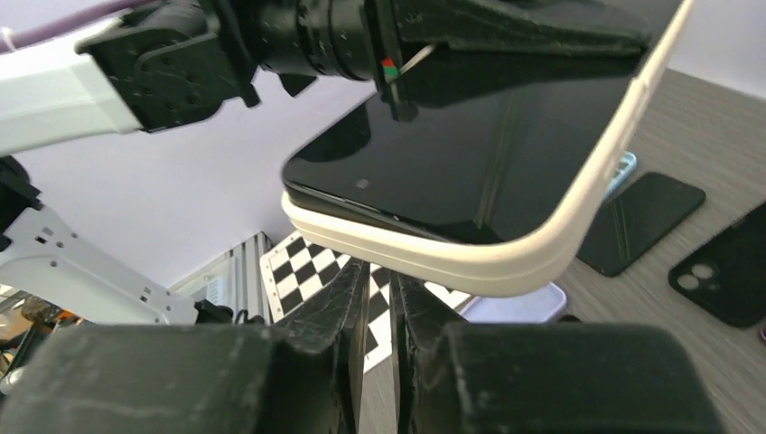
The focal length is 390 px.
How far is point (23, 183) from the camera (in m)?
0.34
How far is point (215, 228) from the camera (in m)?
0.75
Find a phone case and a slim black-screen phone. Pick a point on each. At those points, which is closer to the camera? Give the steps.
Phone case: at (716, 278), depth ≈ 37.2 cm
Slim black-screen phone: at (642, 214), depth ≈ 44.6 cm
Depths: 37.2 < 44.6
Closer: phone case
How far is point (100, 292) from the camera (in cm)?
37.6
